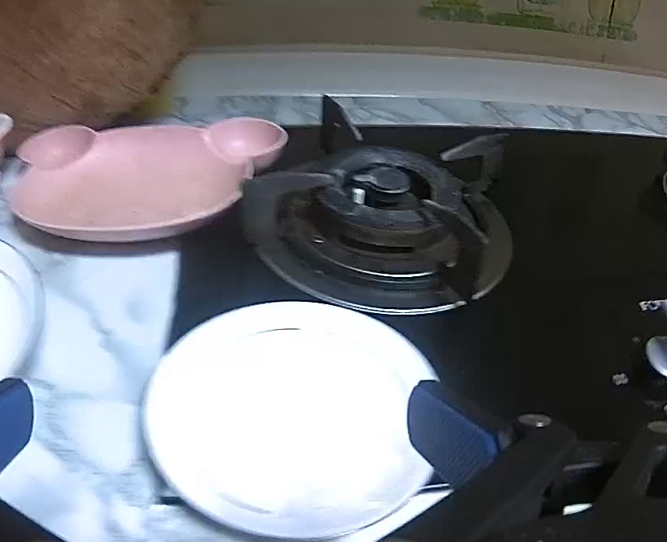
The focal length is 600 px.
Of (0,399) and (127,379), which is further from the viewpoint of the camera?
(127,379)

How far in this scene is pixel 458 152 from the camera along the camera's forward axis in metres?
0.46

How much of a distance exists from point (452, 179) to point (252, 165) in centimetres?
15.7

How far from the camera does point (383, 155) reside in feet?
1.56

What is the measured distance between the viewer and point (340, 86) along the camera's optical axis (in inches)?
26.39

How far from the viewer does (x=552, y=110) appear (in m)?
0.70

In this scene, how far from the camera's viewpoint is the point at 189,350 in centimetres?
32.9

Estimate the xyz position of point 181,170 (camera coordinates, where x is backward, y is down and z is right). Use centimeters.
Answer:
(-49.7, -8.7, -13.0)

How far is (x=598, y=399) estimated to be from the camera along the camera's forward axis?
34.3 cm

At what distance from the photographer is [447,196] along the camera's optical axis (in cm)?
43.4

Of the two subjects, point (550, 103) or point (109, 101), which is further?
point (550, 103)

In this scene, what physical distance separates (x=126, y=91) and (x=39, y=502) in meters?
0.39

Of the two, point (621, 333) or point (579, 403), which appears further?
point (621, 333)

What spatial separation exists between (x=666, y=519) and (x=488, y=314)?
340 mm

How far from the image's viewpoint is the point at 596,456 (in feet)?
0.29

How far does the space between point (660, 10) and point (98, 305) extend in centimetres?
75.9

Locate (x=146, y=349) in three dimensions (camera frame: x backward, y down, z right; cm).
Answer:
(-35.8, 5.0, -11.6)

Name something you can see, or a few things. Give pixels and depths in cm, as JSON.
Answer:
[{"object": "black gas stove", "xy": [516, 260], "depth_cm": 44.6}, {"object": "pink bear-shaped plate", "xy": [140, 180], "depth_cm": 49.0}, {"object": "small white plate", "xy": [288, 417], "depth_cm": 31.1}]
